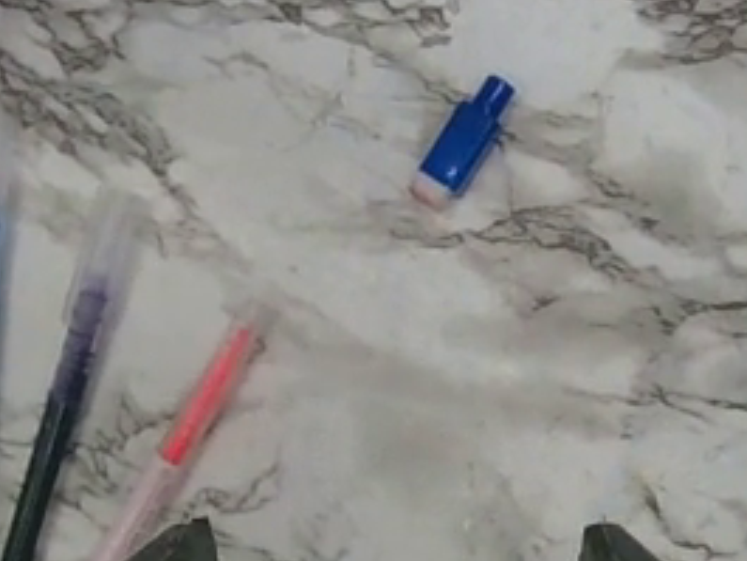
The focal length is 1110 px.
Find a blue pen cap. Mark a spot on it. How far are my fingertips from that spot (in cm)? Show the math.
Where the fingertips would meet: at (393, 550), depth ~ 14.9 cm
Blue pen cap: at (449, 164), depth ~ 30.4 cm
Ahead = object depth - fingertip depth = 30.4 - 14.9 = 15.5 cm
Right of the fingertips ~ 0.9 cm
Down from the fingertips ~ -8.6 cm
Straight-line distance = sqrt(ahead**2 + right**2 + down**2) = sqrt(15.5**2 + 0.9**2 + (-8.6)**2) = 17.7 cm
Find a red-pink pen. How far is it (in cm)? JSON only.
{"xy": [212, 396], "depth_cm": 32.5}
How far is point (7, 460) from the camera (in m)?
0.34
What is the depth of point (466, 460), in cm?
31.9
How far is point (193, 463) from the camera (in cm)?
33.4
